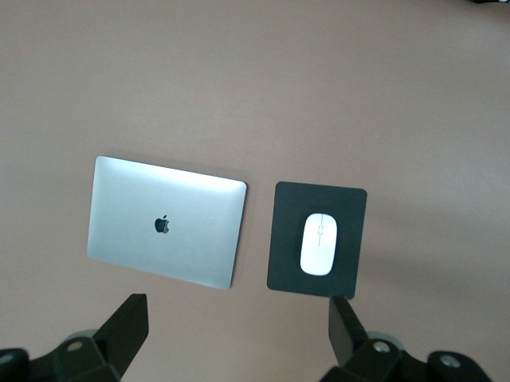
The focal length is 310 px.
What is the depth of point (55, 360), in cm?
9.8
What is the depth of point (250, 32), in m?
0.548
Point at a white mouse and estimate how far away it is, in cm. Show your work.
Location: (319, 234)
Opposite edges: (315, 274), (322, 214)
Apparent size = √((322 - 315)² + (274 - 214)²) = 60 px
True size ≈ 11.2 cm
Distance from the camera = focal length · true size / apparent size = 310 · 11.2 / 60 = 57.9 cm
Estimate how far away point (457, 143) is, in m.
0.521
